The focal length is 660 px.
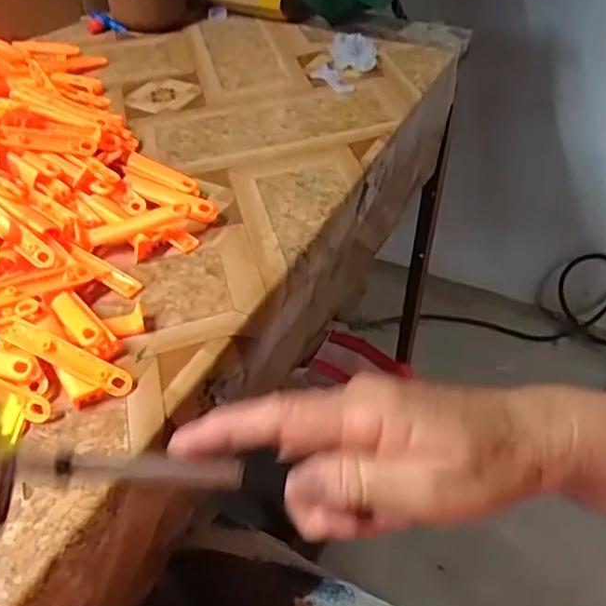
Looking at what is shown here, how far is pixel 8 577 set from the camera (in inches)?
11.01

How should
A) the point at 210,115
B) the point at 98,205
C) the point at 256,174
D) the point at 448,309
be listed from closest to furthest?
the point at 98,205 < the point at 256,174 < the point at 210,115 < the point at 448,309

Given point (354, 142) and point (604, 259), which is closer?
point (354, 142)

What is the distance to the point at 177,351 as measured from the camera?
1.251ft

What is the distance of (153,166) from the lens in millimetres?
518

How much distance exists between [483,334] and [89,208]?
4.113 ft

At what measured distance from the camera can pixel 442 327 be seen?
157.8cm

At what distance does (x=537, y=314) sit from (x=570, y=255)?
7.30 inches

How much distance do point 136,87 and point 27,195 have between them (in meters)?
0.262

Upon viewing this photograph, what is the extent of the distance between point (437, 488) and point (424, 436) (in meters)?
0.021

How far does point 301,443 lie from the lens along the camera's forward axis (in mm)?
268

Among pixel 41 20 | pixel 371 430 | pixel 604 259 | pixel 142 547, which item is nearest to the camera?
pixel 371 430

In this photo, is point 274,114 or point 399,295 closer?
point 274,114

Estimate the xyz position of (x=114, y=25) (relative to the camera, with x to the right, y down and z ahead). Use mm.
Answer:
(-225, -332, 790)

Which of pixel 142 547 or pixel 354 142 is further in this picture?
pixel 354 142

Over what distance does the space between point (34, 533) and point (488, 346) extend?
1.377m

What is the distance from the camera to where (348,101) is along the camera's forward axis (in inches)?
25.52

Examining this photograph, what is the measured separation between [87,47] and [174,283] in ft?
1.479

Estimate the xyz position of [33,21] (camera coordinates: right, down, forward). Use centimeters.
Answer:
(-31.1, -32.4, 76.0)

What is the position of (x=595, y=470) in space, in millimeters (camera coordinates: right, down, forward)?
(127, 73, 286)

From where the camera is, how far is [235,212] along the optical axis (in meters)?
0.491

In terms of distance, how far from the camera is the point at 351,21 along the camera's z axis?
81.3 cm

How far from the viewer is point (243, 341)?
0.400 metres
